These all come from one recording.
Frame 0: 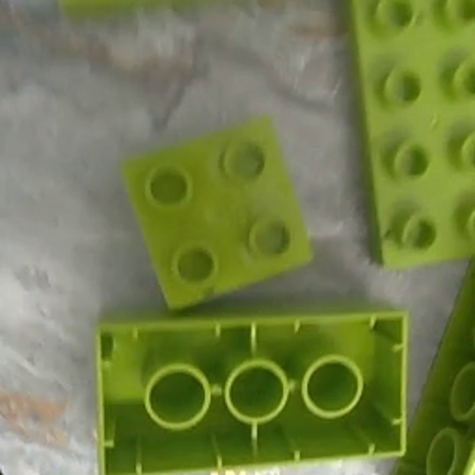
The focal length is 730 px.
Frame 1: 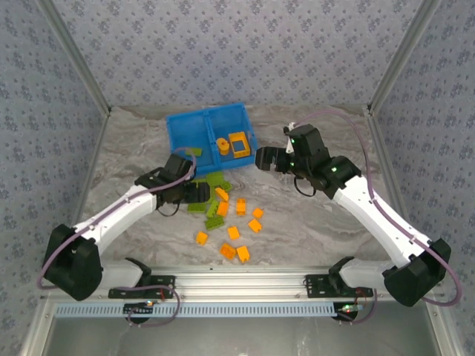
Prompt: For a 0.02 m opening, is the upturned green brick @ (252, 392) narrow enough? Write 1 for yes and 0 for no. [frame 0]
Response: 0

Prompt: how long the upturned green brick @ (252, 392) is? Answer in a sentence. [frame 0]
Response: It comes to about 0.065 m.

